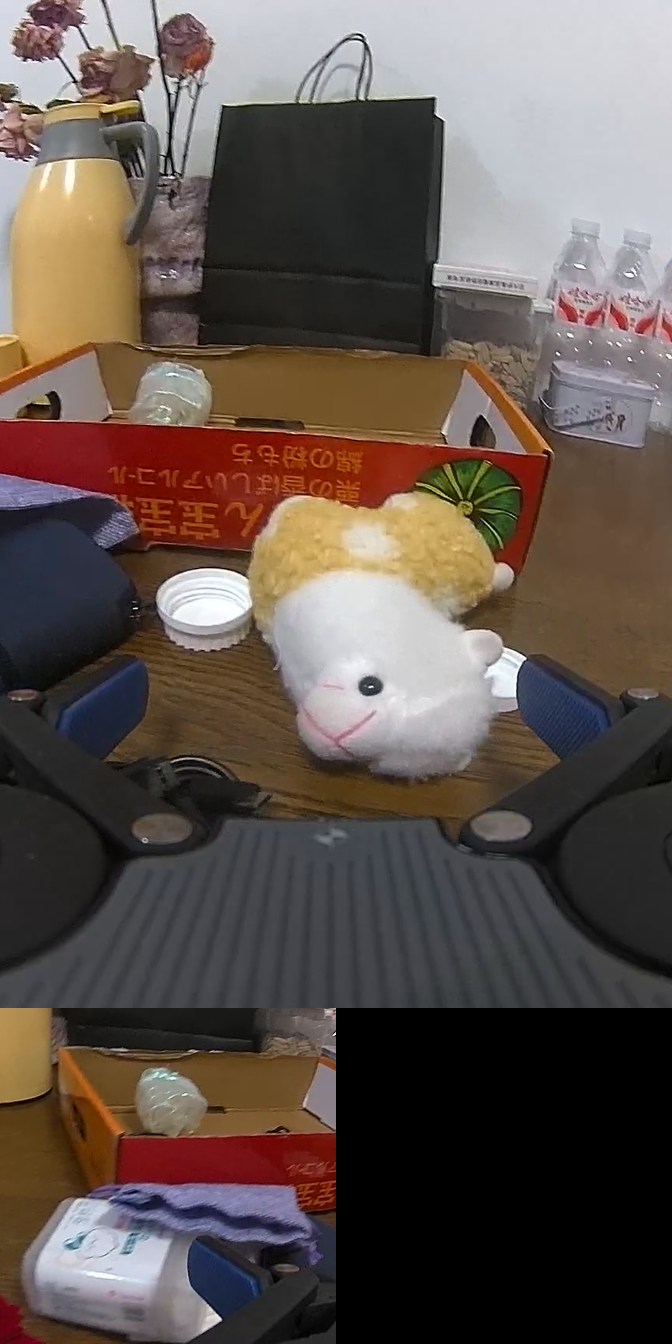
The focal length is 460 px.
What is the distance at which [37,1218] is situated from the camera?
0.295 meters

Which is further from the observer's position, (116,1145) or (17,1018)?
(17,1018)

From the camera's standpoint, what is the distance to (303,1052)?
65.3 centimetres

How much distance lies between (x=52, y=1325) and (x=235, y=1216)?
4.02 inches

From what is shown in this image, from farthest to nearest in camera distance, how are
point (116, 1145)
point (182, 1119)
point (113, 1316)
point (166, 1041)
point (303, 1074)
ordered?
point (166, 1041) → point (303, 1074) → point (182, 1119) → point (116, 1145) → point (113, 1316)

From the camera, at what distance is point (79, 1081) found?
1.089 ft

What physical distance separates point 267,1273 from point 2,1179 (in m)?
0.267

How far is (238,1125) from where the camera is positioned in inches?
19.60

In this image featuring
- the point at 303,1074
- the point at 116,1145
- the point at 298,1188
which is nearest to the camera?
the point at 116,1145

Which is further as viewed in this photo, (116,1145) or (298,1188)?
(298,1188)

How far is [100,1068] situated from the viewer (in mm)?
454

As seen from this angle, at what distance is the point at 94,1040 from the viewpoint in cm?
61.5

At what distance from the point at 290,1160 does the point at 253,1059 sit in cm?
24.7

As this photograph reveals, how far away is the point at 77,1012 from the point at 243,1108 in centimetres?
26.5

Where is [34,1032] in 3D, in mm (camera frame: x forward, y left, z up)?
(462, 141, 156)

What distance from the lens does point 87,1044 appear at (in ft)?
2.022

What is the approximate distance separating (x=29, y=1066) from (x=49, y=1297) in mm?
340

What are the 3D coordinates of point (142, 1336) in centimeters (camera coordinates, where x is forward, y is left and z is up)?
(19.9, 0.8, -7.3)

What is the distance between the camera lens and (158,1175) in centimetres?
26.4

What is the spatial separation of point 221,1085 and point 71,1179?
0.238 meters

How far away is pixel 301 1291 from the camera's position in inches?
3.73

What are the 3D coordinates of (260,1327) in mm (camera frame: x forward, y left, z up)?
(81, -18, -28)
